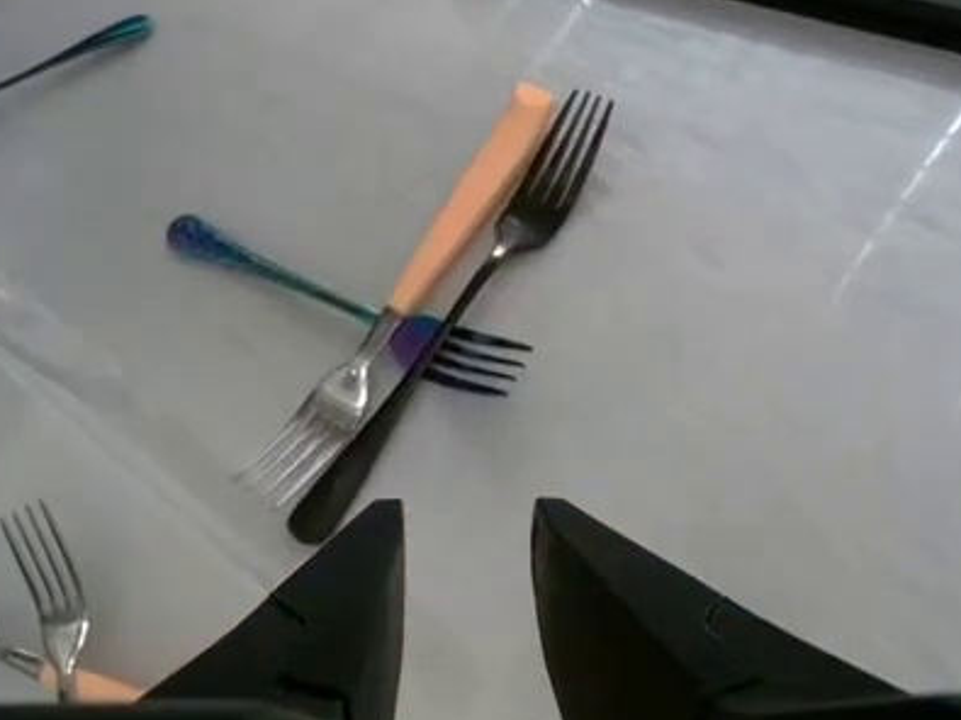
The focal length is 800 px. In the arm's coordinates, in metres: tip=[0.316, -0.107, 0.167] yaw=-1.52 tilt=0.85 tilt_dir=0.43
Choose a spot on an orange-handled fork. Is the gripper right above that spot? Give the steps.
Orange-handled fork: at (451, 229)
Going straight down, the gripper lands at: (653, 667)
Offset right in the picture: about -0.056 m
Offset up in the picture: about 0.168 m
Picture right, in the arm's axes = (cos(yaw), sin(yaw)) = (cos(-1.52), sin(-1.52)) = (0.051, -0.999)
Picture up, in the arm's axes = (-sin(yaw), cos(yaw)) = (0.999, 0.051)
Move = offset right * picture right + offset up * picture up = -0.056 * (0.051, -0.999) + 0.168 * (0.999, 0.051) = (0.165, 0.065) m
New position = tip + move = (0.316, -0.107) + (0.165, 0.065) = (0.481, -0.042) m
Length of the move = sqrt(0.165^2 + 0.065^2) = 0.177 m
Lined up (within 0.02 m)? 0.177 >= 0.02, so no
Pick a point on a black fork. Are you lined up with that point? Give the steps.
Black fork: at (536, 217)
Going straight down, the gripper lands at: (653, 667)
Offset right in the picture: about -0.022 m
Offset up in the picture: about 0.170 m
Picture right, in the arm's axes = (cos(yaw), sin(yaw)) = (cos(-1.52), sin(-1.52)) = (0.051, -0.999)
Picture up, in the arm's axes = (-sin(yaw), cos(yaw)) = (0.999, 0.051)
Move = offset right * picture right + offset up * picture up = -0.022 * (0.051, -0.999) + 0.170 * (0.999, 0.051) = (0.169, 0.031) m
New position = tip + move = (0.316, -0.107) + (0.169, 0.031) = (0.485, -0.076) m
Length of the move = sqrt(0.169^2 + 0.031^2) = 0.172 m
Lined up (within 0.02 m)? 0.172 >= 0.02, so no
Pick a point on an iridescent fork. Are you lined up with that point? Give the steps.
Iridescent fork: at (273, 263)
Going straight down, the gripper lands at: (653, 667)
Offset right in the picture: about -0.141 m
Offset up in the picture: about 0.176 m
Picture right, in the arm's axes = (cos(yaw), sin(yaw)) = (cos(-1.52), sin(-1.52)) = (0.051, -0.999)
Picture up, in the arm's axes = (-sin(yaw), cos(yaw)) = (0.999, 0.051)
Move = offset right * picture right + offset up * picture up = -0.141 * (0.051, -0.999) + 0.176 * (0.999, 0.051) = (0.169, 0.150) m
New position = tip + move = (0.316, -0.107) + (0.169, 0.150) = (0.485, 0.043) m
Length of the move = sqrt(0.169^2 + 0.150^2) = 0.226 m
Lined up (within 0.02 m)? 0.226 >= 0.02, so no
